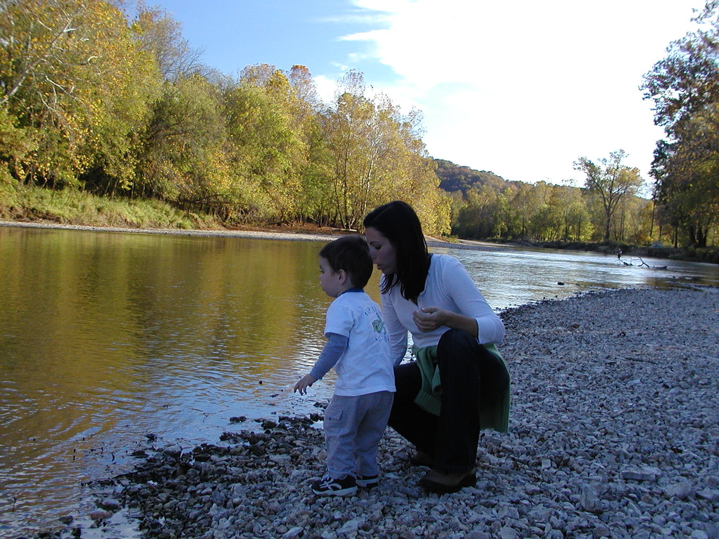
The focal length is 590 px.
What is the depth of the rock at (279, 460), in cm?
360.0
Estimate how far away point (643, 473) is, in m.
3.19
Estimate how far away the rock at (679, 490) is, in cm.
298.2
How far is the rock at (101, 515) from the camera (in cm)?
290.8
